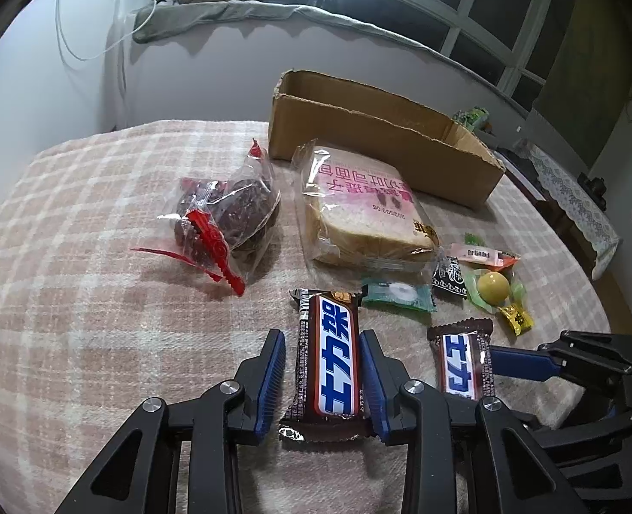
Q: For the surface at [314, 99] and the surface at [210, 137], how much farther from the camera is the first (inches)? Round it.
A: 3 in
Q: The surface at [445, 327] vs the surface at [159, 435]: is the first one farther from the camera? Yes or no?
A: Yes
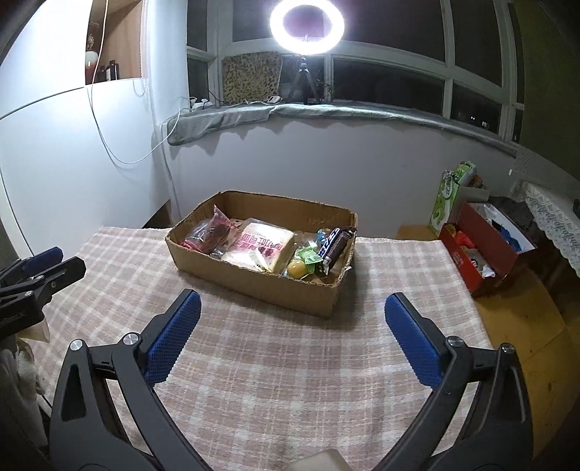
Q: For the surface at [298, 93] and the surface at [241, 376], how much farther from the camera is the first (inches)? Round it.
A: 35 in
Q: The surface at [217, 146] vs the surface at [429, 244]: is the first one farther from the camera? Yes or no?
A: Yes
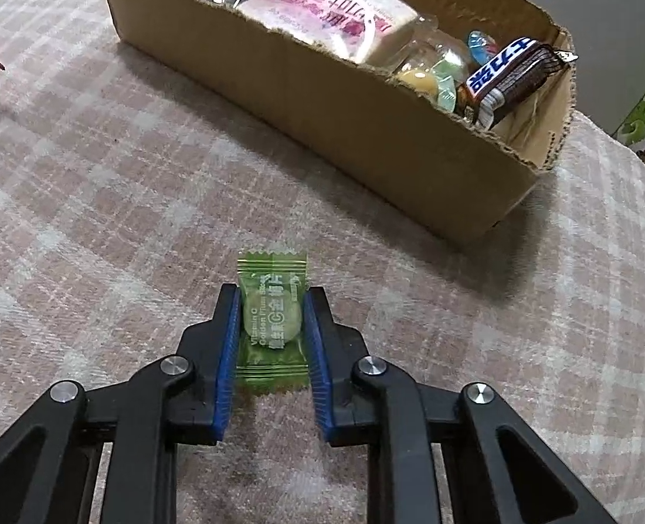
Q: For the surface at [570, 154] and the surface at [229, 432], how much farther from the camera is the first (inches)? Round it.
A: 3 in
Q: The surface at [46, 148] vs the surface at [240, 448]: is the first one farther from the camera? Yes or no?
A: Yes
